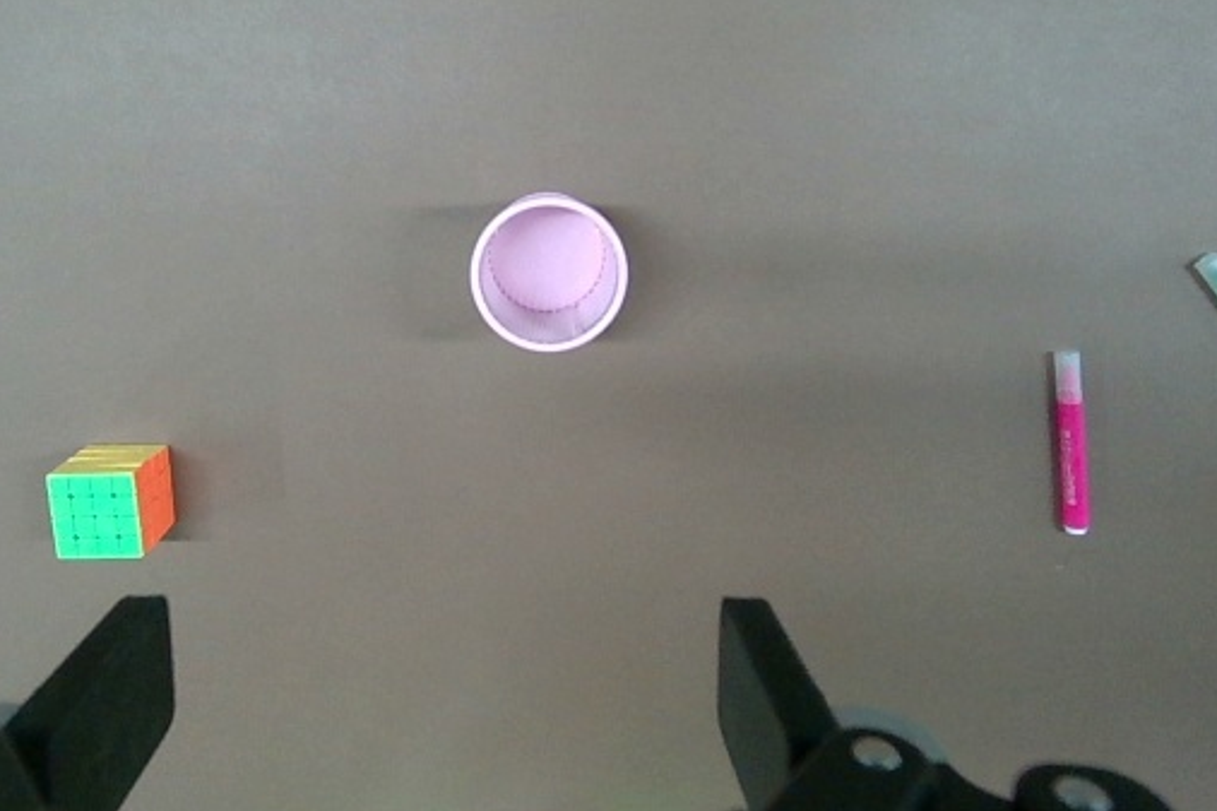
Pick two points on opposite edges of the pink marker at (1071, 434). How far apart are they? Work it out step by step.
Physical size: about 12.9 cm
Endpoints: (1067, 352), (1076, 532)
Size in the image = sqrt((1076 - 1067)^2 + (532 - 352)^2) = 180 px
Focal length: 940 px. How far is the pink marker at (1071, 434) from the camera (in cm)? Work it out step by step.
Distance = focal length * physical size / size in the image = 940 * 12.9 / 180 = 67.4 cm
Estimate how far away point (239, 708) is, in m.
0.702
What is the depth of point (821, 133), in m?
0.615
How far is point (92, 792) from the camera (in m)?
0.124
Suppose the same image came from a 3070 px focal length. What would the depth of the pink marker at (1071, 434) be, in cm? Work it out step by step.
Distance = focal length * physical size / size in the image = 3070 * 12.9 / 180 = 220.0 cm
